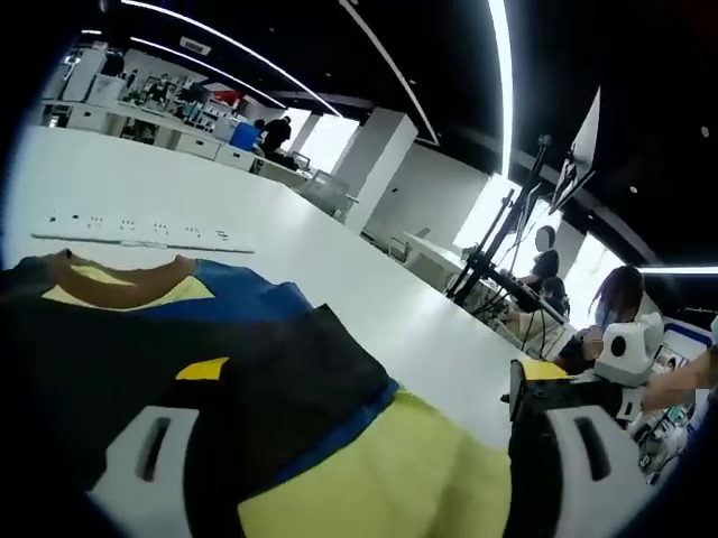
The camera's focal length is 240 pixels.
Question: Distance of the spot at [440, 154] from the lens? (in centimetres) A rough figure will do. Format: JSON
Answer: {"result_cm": 438}

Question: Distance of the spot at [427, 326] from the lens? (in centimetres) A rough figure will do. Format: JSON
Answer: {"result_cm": 34}

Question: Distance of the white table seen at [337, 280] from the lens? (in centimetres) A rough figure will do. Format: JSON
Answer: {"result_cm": 33}

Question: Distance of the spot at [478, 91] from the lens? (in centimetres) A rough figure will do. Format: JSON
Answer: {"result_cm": 217}

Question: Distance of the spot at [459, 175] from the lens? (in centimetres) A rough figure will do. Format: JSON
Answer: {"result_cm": 425}

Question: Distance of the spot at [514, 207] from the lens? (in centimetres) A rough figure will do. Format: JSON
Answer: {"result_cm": 69}

